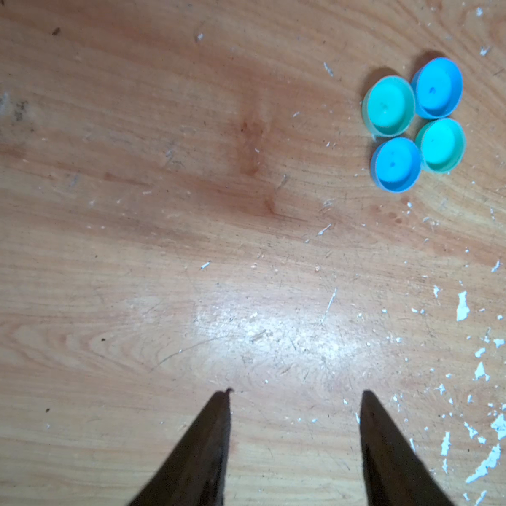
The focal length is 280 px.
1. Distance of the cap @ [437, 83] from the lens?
15 cm.
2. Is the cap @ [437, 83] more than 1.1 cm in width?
Yes.
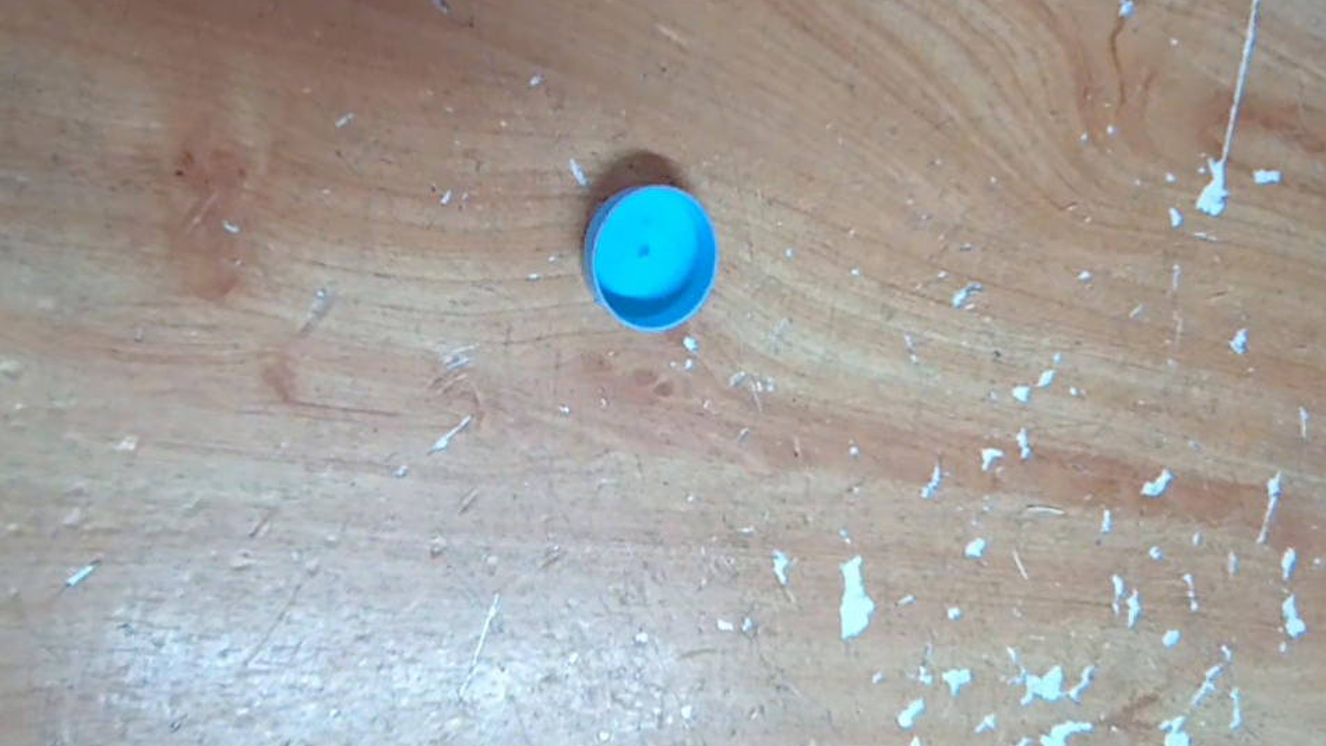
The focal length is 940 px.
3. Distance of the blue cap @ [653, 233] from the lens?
19 cm.
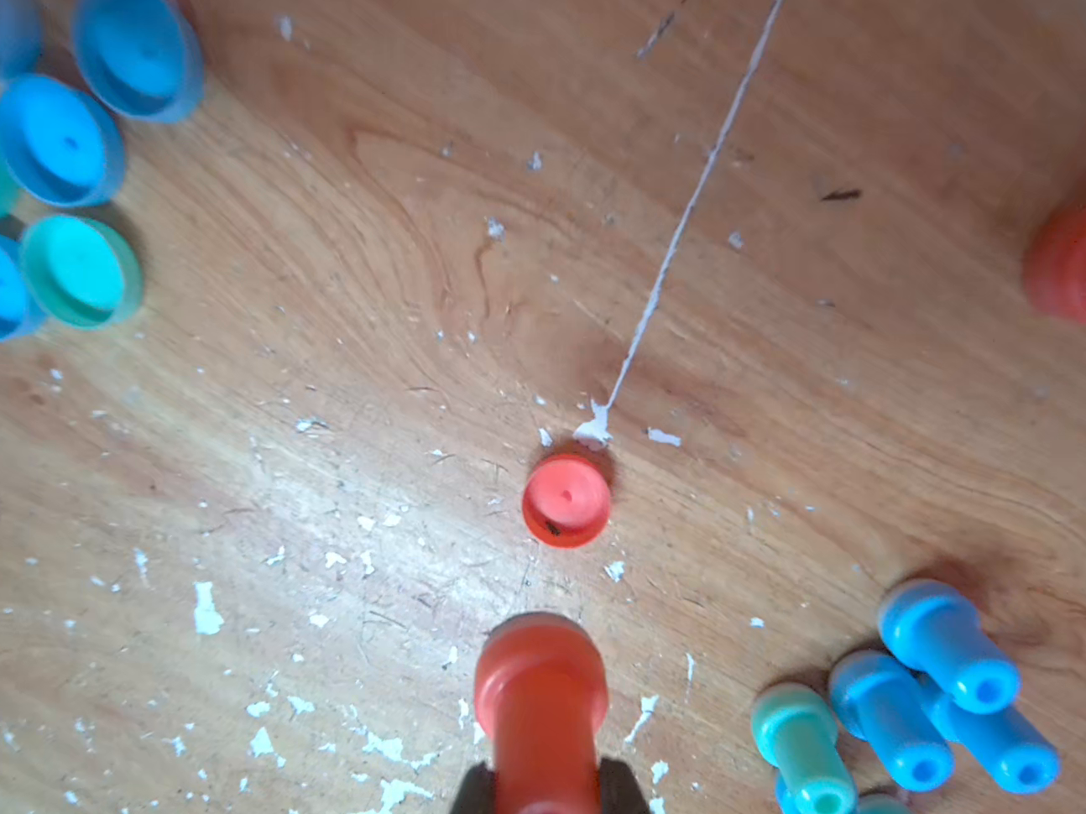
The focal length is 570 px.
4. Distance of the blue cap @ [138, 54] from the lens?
13 cm.
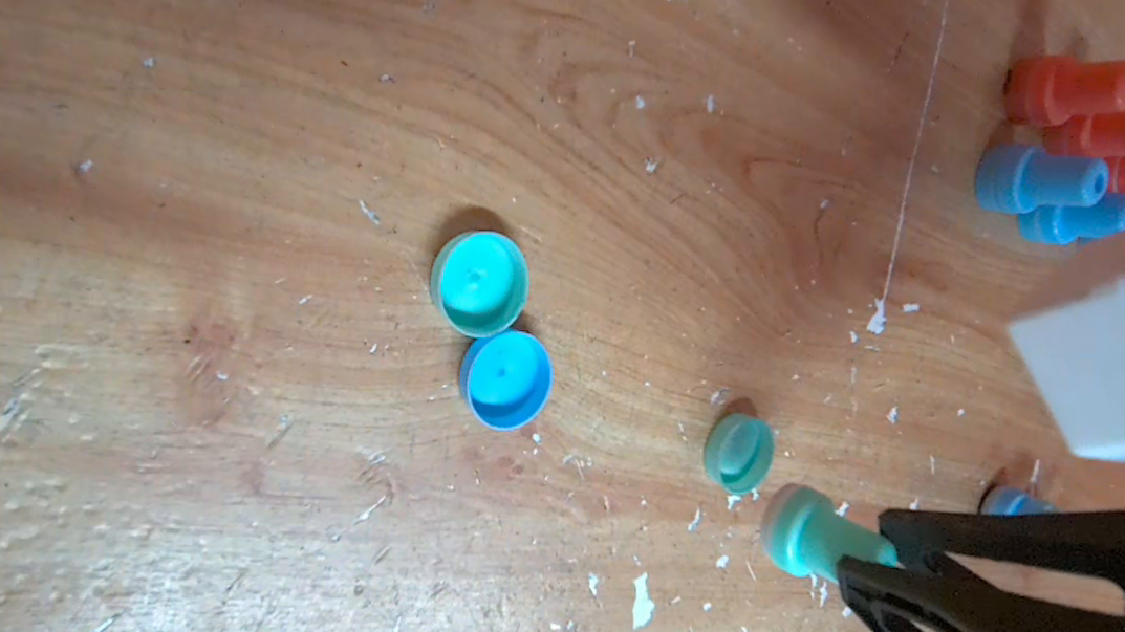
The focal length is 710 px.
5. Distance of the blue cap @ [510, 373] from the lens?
20 cm.
